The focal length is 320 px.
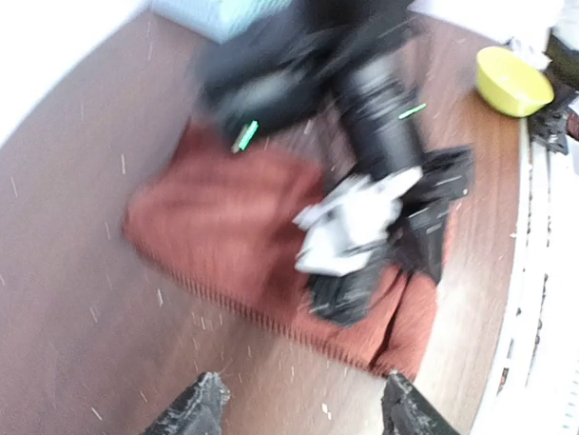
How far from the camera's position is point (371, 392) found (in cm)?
21.5

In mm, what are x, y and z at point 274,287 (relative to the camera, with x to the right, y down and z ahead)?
(-12, 56, 249)

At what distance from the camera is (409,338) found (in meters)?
0.219

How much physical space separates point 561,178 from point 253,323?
1.314 ft

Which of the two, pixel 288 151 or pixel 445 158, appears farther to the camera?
pixel 288 151

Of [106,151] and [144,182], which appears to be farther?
[106,151]

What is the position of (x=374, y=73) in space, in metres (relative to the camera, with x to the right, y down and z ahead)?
(0.049, -0.084, 0.171)

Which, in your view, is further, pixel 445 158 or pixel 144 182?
pixel 144 182

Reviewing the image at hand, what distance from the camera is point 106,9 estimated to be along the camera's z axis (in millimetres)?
460

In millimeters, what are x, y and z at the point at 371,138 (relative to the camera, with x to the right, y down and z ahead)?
(49, -48, 185)

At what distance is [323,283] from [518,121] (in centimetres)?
38.5

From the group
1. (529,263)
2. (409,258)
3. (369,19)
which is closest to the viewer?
(369,19)

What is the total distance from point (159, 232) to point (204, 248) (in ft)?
0.160

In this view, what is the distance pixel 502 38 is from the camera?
480 millimetres

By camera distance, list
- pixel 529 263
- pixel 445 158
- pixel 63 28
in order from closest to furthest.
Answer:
pixel 445 158 < pixel 529 263 < pixel 63 28

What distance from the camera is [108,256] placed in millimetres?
269

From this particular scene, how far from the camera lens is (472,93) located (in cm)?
36.8

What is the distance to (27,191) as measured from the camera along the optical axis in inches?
12.08

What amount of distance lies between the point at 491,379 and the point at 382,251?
177mm

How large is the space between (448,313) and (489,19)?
0.579m

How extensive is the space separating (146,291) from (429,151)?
0.814 feet

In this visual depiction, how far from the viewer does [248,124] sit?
0.574 ft

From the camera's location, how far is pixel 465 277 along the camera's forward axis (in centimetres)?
25.5
